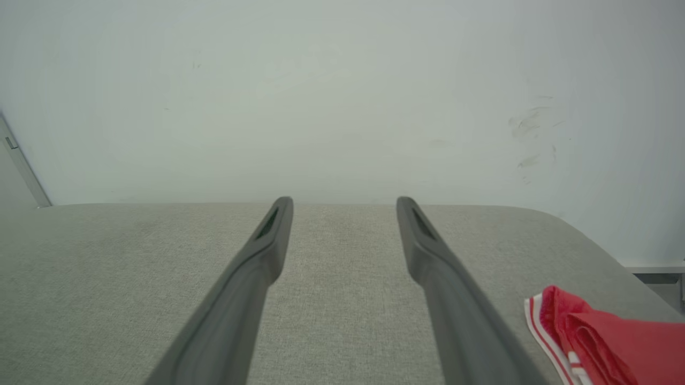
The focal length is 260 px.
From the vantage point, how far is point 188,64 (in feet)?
1.943

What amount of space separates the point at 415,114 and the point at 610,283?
1.424ft

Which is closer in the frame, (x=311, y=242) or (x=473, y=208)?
(x=311, y=242)

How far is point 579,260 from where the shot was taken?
0.328 meters

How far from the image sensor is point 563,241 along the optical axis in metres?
0.367

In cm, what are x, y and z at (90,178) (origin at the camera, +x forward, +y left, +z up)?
(76.6, 76.0, 3.0)

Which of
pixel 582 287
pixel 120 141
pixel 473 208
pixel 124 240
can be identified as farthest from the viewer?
pixel 120 141

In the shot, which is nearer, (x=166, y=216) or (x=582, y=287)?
(x=582, y=287)

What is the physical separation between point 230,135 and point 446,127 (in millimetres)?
518

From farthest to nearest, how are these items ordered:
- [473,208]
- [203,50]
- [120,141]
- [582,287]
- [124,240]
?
[120,141], [203,50], [473,208], [124,240], [582,287]

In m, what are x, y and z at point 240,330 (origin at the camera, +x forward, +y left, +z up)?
(0.061, 0.024, -0.034)

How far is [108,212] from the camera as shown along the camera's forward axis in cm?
50.3

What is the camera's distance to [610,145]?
572mm

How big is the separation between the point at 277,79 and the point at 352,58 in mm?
174

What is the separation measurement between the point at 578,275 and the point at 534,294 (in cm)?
8.0

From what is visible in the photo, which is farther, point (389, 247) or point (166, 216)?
point (166, 216)

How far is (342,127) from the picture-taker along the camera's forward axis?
24.17 inches

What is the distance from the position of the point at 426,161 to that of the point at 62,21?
0.935 meters

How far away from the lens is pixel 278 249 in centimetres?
8.4

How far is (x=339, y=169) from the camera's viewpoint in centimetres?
65.6

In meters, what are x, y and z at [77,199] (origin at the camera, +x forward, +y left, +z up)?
(0.811, 0.849, -0.036)

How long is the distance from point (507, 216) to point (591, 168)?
0.367 meters

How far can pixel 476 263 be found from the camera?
321mm
